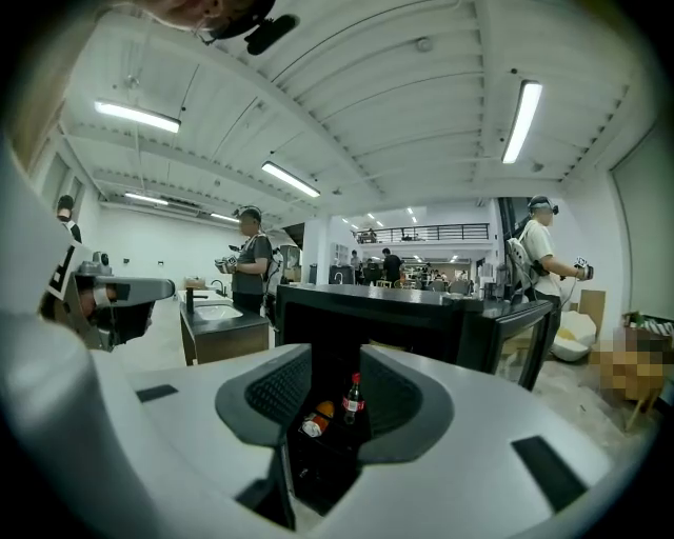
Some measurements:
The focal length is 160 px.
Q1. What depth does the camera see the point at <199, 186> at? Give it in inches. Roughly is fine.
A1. 115 in

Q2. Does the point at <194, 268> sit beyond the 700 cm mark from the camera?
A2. No

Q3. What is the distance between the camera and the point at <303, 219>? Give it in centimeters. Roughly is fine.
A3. 483 cm

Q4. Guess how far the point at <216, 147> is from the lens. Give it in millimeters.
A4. 1820 mm

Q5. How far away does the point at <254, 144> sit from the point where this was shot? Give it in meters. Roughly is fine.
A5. 1.90 m

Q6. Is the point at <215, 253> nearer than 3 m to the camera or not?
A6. No

